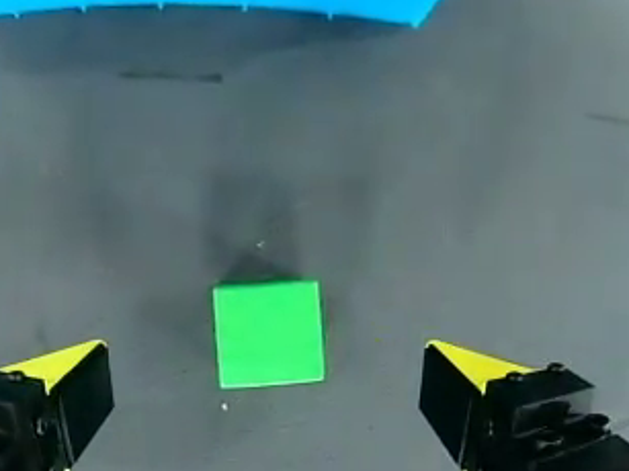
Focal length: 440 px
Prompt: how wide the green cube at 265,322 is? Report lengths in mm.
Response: Best guess: 29 millimeters.

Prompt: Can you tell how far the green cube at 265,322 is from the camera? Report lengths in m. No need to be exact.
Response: Roughly 0.11 meters.

